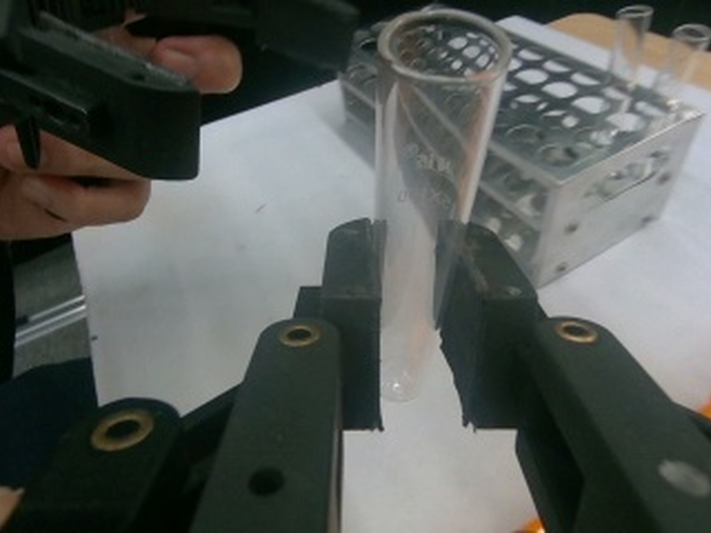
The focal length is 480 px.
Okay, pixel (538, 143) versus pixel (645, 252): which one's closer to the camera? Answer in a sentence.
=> Pixel (538, 143) is nearer the lens.
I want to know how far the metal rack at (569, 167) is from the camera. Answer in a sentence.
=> It's roughly 0.225 meters from the lens.
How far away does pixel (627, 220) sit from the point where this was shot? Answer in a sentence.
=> It's roughly 0.274 meters from the lens.
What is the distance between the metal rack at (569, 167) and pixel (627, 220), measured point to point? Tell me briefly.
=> About 0.077 meters apart.
